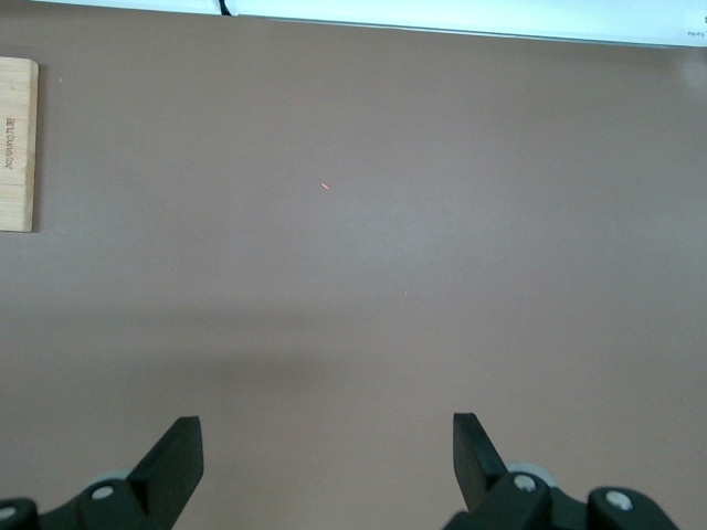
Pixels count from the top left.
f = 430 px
**What is the depth value of the surface at x=349, y=296? Use a full sentence.**
The distance between the lens and the surface at x=349, y=296 is 62.8 cm.

**Tell me how far it is between the surface at x=243, y=258 and the surface at x=141, y=167. Use a full sentence.**
Taking depth into account, the surface at x=243, y=258 and the surface at x=141, y=167 are 19.6 cm apart.

**Find the depth of the surface at x=243, y=258. Use a full sentence.**
Measured from the camera, the surface at x=243, y=258 is 61.9 cm away.

**the surface at x=491, y=313 further than 100 cm from cam**
no

**In this picture, how far from the camera is the surface at x=141, y=167? Use a full sentence.**
The range from the camera to the surface at x=141, y=167 is 61.1 cm.

**How far does the surface at x=287, y=133 lie from the point of view of this shot? Use a full sentence.**
The estimated depth of the surface at x=287, y=133 from the camera is 62.0 cm.

**Tell me how far into the scene the surface at x=666, y=77 sits, measured from the camera. Use a full sentence.**
The picture puts the surface at x=666, y=77 at a depth of 64.6 cm.

**What distance is the surface at x=336, y=414 from the camera at? Use a full sentence.**
Measured from the camera, the surface at x=336, y=414 is 62.9 cm away.

